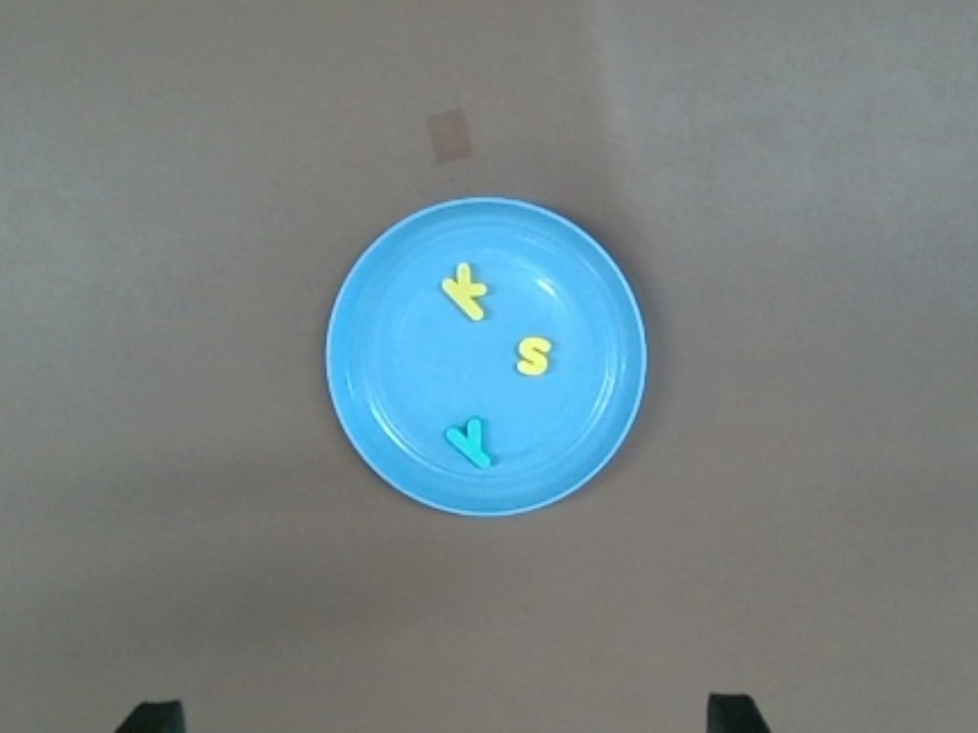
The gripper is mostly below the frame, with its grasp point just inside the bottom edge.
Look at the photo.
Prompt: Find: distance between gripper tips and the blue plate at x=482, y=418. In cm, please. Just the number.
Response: 40.3

